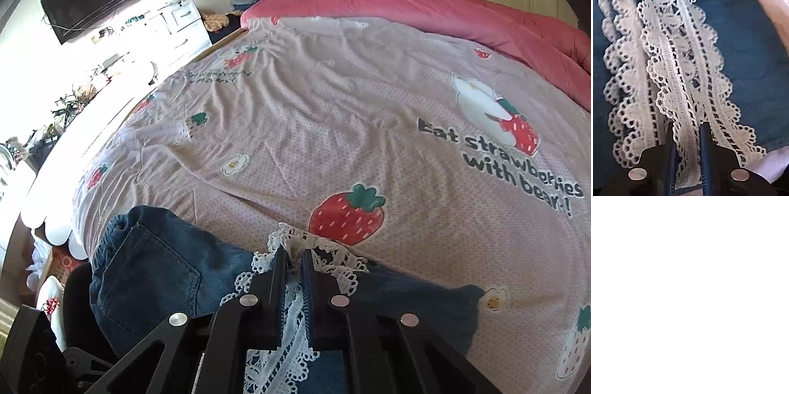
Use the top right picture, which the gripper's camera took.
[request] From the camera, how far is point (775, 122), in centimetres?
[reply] Depth: 16.5 cm.
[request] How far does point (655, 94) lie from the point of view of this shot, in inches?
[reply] The depth is 5.2 in.
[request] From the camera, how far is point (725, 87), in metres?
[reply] Depth: 0.157 m.
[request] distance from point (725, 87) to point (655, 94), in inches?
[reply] It's about 2.0 in.
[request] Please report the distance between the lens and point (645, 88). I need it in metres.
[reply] Estimated at 0.131 m.
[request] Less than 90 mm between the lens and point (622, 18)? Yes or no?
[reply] No.
